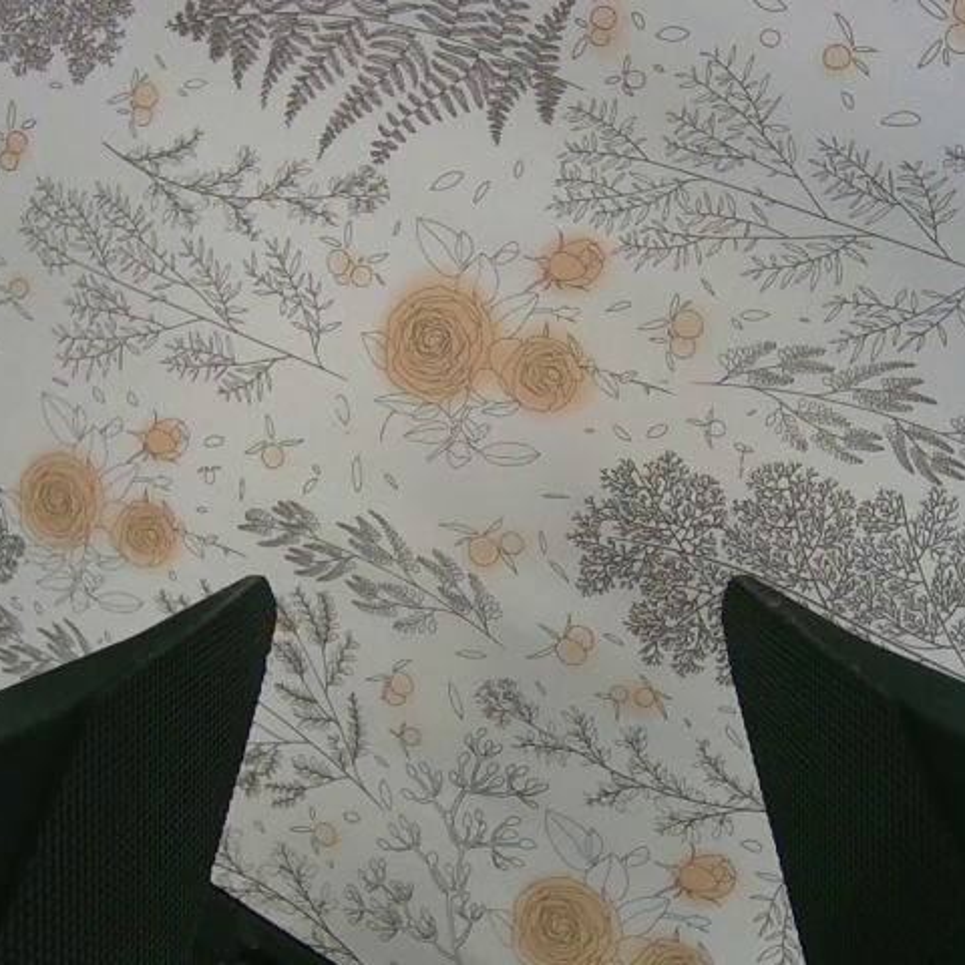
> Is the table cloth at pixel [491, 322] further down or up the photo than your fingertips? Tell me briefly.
The table cloth at pixel [491, 322] is further up in the photo.
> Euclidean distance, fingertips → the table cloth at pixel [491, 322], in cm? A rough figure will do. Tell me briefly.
Estimated at 15 centimetres.
